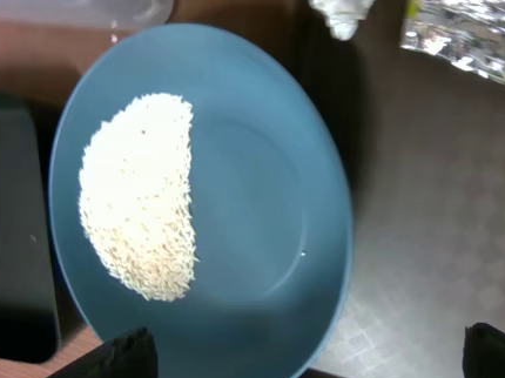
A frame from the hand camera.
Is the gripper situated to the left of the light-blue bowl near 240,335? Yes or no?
No.

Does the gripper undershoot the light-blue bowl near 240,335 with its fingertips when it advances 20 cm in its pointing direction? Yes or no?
No.

